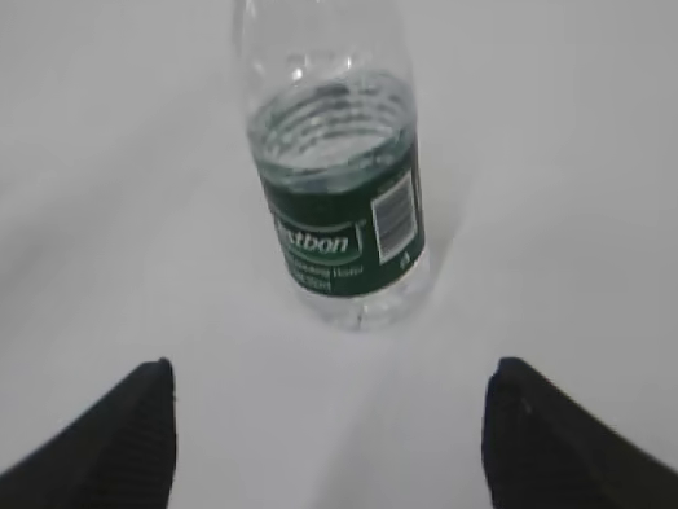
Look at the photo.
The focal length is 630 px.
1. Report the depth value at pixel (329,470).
216 mm
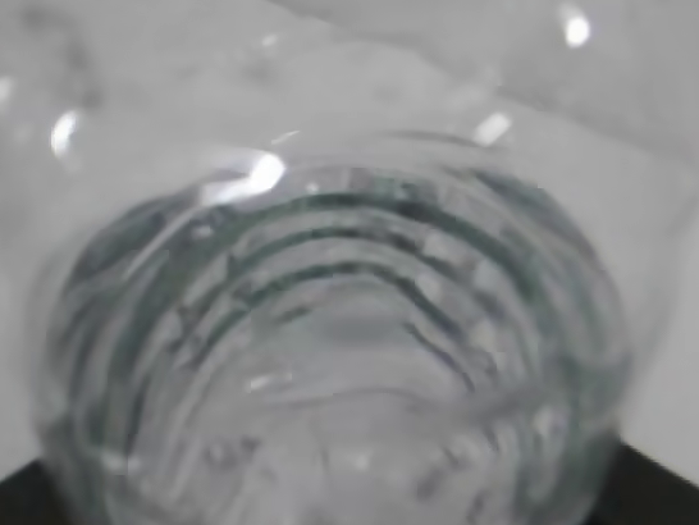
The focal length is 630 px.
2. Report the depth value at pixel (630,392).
260 mm
